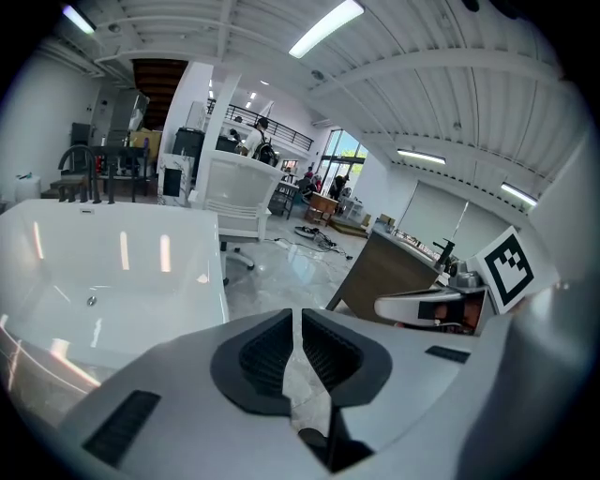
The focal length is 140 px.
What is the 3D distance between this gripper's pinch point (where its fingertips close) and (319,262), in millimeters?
1720

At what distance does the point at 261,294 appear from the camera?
3.331 ft

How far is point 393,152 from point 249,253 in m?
4.987

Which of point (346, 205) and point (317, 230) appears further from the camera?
point (346, 205)

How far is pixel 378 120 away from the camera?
7.406 ft

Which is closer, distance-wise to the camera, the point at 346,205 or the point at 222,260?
the point at 222,260

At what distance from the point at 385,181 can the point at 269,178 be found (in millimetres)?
5152

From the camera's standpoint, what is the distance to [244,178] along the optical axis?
2.303 ft

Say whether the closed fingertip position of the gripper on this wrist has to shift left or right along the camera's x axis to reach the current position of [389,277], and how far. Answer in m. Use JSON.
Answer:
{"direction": "right", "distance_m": 0.522}

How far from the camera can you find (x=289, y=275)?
1.356 metres

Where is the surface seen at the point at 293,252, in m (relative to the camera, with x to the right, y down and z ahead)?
(-0.053, 0.159, 1.816)

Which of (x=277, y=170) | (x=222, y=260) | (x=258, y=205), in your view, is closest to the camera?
(x=277, y=170)

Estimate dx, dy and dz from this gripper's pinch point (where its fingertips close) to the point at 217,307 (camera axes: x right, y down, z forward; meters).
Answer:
(-0.177, 0.087, 0.147)

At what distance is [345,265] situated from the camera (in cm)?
199.5

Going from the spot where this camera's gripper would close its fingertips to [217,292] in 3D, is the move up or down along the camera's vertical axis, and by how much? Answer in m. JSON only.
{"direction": "down", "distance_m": 0.066}

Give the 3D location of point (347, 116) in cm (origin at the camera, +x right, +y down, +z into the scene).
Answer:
(118.6, -298.3, 265.9)

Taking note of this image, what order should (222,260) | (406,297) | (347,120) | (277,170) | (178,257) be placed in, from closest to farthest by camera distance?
(406,297) → (178,257) → (277,170) → (222,260) → (347,120)

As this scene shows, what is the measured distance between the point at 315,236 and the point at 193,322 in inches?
88.29

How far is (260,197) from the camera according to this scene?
84.9 cm

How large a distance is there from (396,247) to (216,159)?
1048 mm

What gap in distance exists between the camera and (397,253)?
0.701 meters

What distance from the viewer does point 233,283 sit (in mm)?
1009

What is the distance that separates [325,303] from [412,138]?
11.988 feet

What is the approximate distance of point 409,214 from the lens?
3.697 meters

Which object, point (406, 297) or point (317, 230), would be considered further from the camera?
point (317, 230)

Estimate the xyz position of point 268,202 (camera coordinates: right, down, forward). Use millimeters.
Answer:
(-195, -255, 910)

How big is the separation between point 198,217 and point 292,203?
8.629ft
